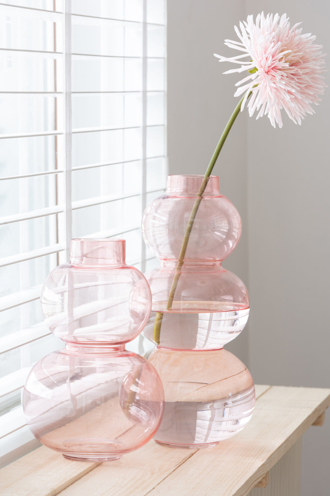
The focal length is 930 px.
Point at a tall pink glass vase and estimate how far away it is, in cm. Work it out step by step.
Pixel: (197, 314)
Edges: (187, 175), (205, 445)
Size in pixels = √((205 - 187)² + (445 - 175)²) = 271 px
True size ≈ 34.6 cm
Distance from the camera = focal length × true size / size in pixels = 930 × 34.6 / 271 = 118.7 cm
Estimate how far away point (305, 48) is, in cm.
113.6
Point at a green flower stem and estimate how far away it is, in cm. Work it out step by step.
Pixel: (193, 218)
Edges: (153, 339), (250, 91)
Size in pixels = √((250 - 153)² + (339 - 91)²) = 266 px
True size ≈ 34.0 cm
Distance from the camera = focal length × true size / size in pixels = 930 × 34.0 / 266 = 118.9 cm
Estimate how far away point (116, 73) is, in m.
1.568
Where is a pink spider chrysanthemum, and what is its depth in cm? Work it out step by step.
Pixel: (277, 67)
Edges: (251, 16), (300, 123)
Size in pixels = √((300 - 251)² + (123 - 16)²) = 118 px
True size ≈ 14.4 cm
Distance from the camera = focal length × true size / size in pixels = 930 × 14.4 / 118 = 113.5 cm
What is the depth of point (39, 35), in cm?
142.3
